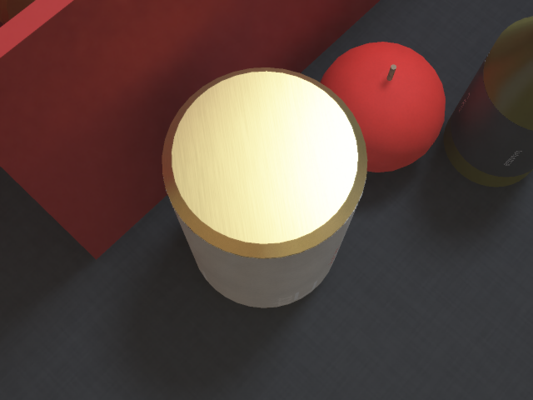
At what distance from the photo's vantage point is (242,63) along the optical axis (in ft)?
0.98

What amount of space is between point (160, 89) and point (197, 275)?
0.359 feet

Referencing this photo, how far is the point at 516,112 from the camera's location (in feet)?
0.91

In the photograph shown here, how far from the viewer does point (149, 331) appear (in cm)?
32.2

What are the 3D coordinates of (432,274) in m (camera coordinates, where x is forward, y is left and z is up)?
(0.331, -0.084, -0.038)

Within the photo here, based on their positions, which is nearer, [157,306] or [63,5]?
[63,5]

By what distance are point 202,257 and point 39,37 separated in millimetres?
112

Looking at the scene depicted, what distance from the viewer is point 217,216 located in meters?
0.23

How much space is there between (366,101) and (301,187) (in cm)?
8.8

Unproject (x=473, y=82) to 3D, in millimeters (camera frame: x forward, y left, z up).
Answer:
(307, -97, 55)

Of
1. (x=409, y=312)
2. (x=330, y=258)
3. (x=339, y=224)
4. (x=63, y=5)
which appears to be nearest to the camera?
(x=63, y=5)

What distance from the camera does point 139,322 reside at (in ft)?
1.06

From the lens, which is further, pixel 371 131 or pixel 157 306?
pixel 157 306

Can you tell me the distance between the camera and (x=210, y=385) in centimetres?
31.4

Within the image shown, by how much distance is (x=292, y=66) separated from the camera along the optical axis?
0.35 metres

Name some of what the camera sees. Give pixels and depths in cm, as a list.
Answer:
- can (264, 182): 23.0 cm

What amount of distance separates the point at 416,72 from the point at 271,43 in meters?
0.07

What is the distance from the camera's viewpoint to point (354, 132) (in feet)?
0.78
